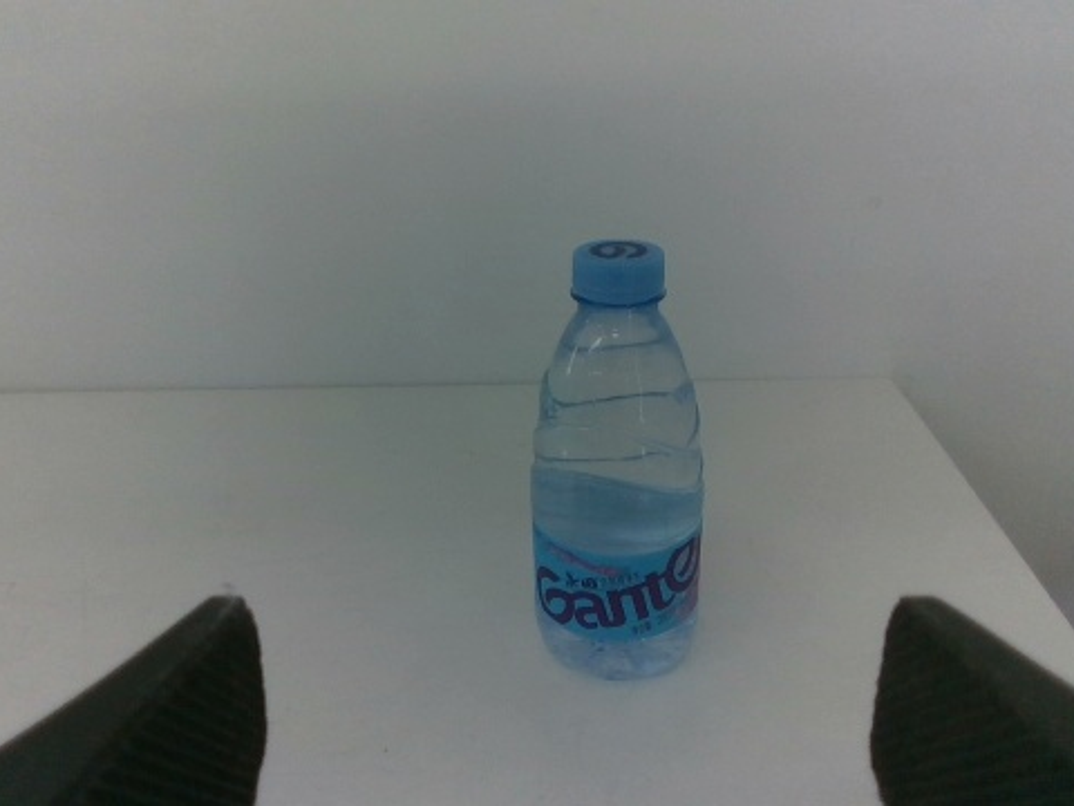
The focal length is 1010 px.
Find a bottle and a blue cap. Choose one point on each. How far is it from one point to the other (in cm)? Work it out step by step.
Bottle: pixel (618, 489), depth ≈ 35.7 cm
Blue cap: pixel (618, 267), depth ≈ 33.5 cm
Offset in the image plane ≈ 7.5 cm
Depth offset = 35.7 - 33.5 = 2.2 cm
Straight-line distance = √(offset in the image plane² + depth offset²) = √(7.5² + 2.2²) = 7.8 cm
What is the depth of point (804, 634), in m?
0.41
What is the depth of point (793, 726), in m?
0.37
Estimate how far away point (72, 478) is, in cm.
55.5
